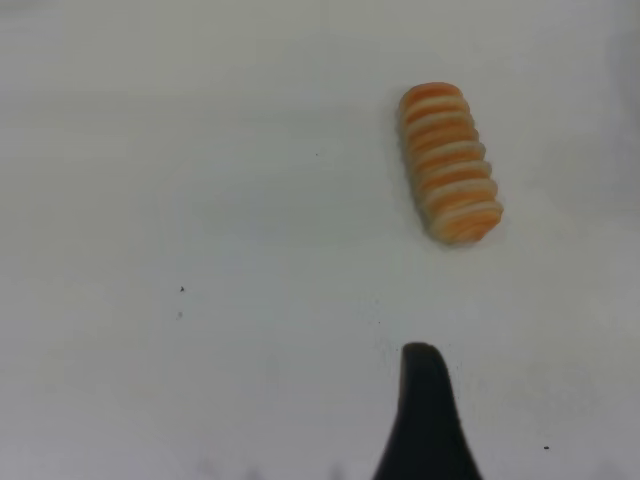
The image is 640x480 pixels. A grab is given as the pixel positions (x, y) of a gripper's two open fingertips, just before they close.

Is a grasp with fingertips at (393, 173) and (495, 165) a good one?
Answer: Yes

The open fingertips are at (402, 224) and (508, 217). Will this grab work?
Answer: No

